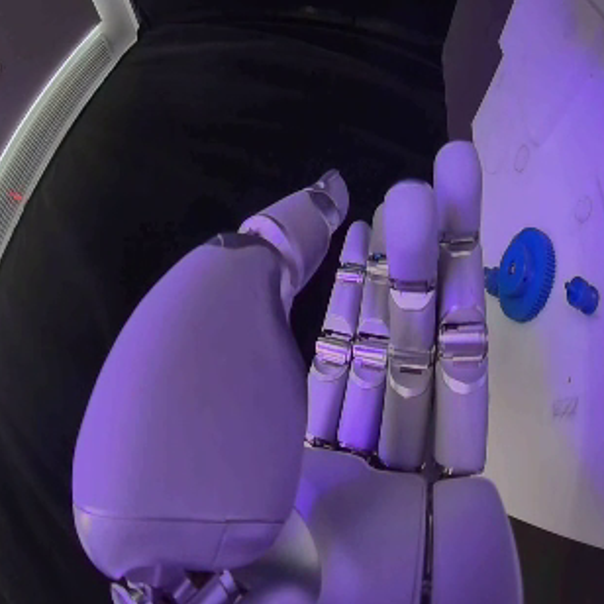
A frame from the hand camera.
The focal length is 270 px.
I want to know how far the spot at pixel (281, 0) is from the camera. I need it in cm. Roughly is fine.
It's about 87 cm away.
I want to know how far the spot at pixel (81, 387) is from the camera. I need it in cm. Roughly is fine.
It's about 63 cm away.
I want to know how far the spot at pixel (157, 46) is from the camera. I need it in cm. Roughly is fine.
It's about 98 cm away.
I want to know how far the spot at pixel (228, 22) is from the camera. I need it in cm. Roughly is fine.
It's about 97 cm away.
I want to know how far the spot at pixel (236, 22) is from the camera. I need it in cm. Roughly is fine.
It's about 96 cm away.
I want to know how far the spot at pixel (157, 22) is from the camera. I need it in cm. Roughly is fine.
It's about 104 cm away.
